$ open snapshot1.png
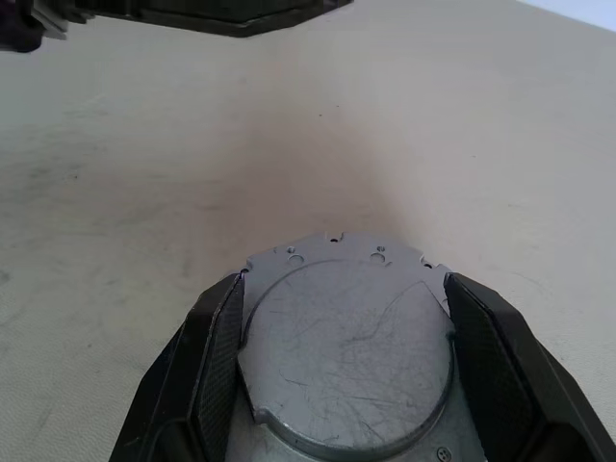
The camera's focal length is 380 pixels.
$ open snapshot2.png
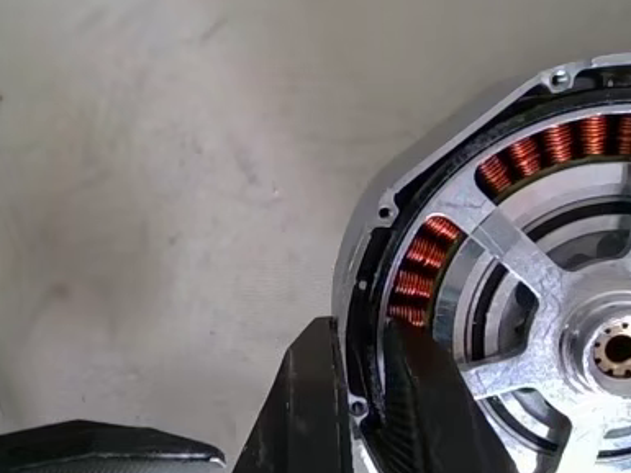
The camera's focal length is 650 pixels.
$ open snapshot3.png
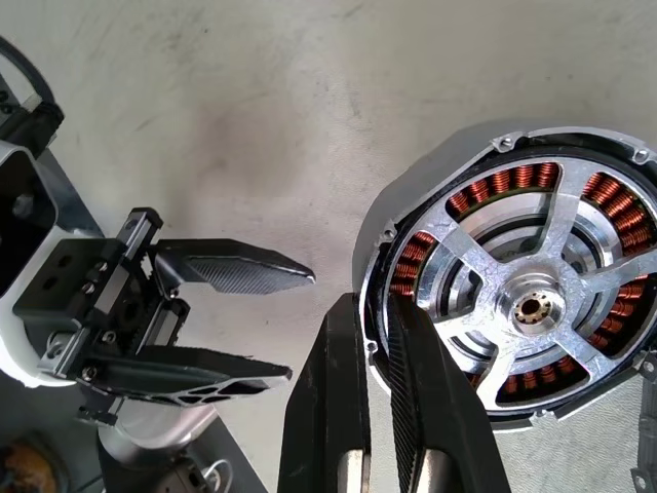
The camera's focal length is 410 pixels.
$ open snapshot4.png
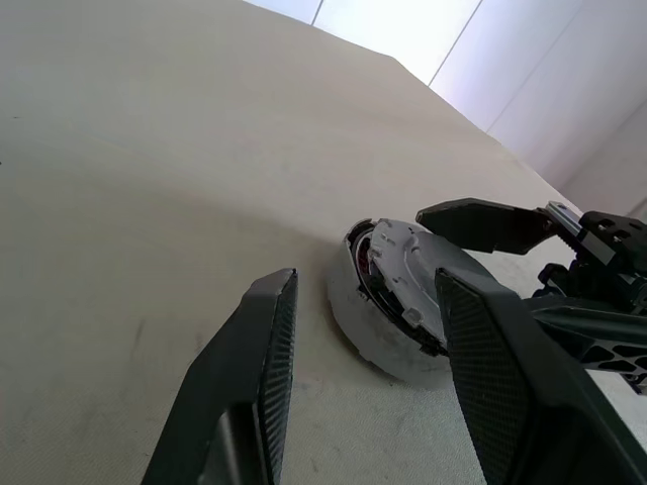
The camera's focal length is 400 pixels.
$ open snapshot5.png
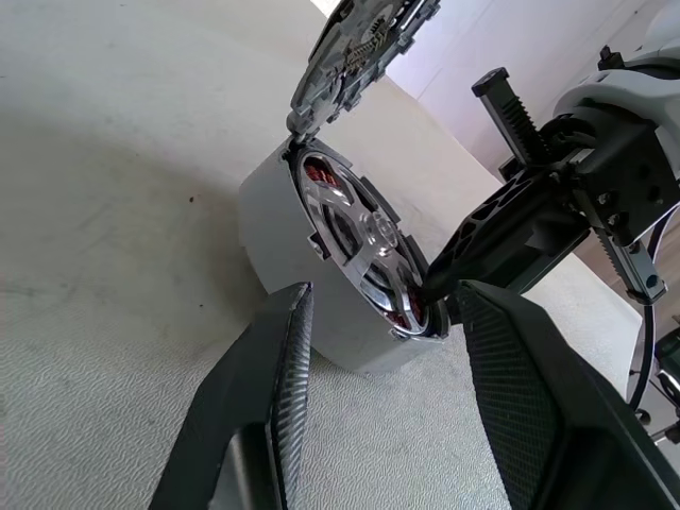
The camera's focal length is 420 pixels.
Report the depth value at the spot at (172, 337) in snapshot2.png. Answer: 0.178 meters
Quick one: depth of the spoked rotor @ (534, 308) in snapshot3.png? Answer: 0.095 meters
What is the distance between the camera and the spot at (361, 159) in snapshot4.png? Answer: 0.362 meters
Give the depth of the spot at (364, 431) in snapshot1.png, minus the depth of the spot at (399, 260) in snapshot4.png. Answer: -0.118 meters
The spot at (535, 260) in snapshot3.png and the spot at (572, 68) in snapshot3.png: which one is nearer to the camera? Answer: the spot at (535, 260) in snapshot3.png
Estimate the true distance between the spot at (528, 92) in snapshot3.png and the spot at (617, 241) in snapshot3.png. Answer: 0.078 meters
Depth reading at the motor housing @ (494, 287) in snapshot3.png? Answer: 0.094 meters
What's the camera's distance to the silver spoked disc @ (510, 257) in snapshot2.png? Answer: 0.099 meters
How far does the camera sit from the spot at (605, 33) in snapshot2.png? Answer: 0.146 meters
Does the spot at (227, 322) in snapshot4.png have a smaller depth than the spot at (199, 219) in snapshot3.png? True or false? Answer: true
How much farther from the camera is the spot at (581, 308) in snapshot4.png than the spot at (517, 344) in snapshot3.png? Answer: 0.052 meters
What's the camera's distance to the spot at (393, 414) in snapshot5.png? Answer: 0.155 meters
